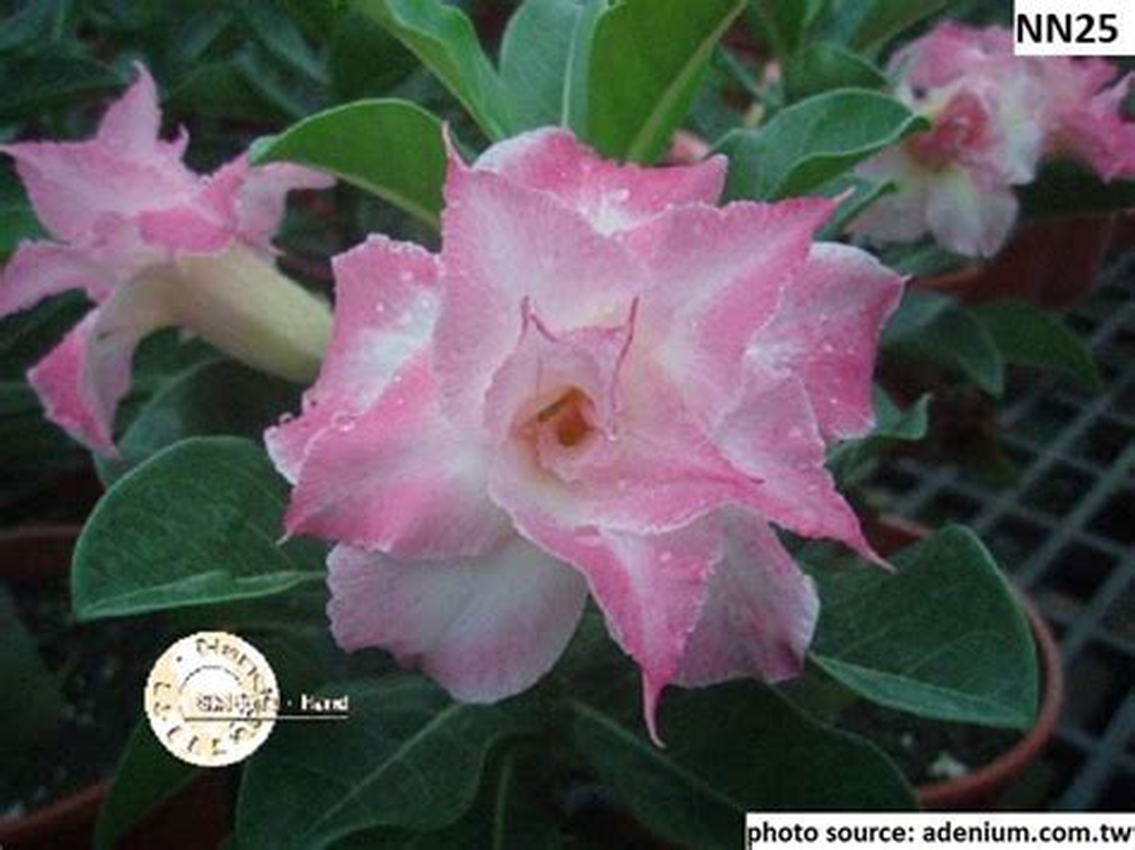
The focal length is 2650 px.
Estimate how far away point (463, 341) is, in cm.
30.0
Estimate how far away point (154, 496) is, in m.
0.335
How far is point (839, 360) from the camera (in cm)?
32.2
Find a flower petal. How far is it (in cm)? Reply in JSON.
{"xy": [516, 274], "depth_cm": 30.2}
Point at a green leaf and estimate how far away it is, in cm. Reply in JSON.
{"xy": [190, 535], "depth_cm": 33.6}
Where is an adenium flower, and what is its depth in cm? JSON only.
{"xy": [587, 422], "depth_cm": 30.8}
